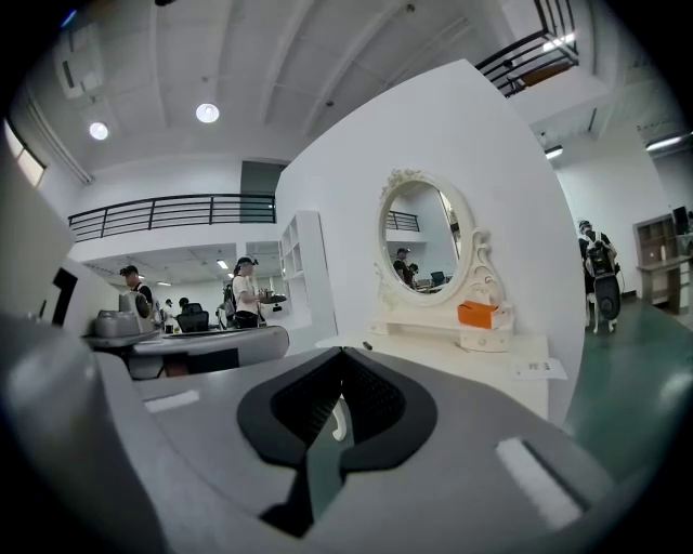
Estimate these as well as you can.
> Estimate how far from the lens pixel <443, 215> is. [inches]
25.8 in
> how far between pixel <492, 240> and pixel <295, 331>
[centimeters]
152.2 cm
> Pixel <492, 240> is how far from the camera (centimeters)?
47.2 cm
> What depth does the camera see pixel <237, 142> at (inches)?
125.0 in
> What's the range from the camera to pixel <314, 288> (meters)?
1.572 m
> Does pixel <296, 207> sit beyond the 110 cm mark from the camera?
yes
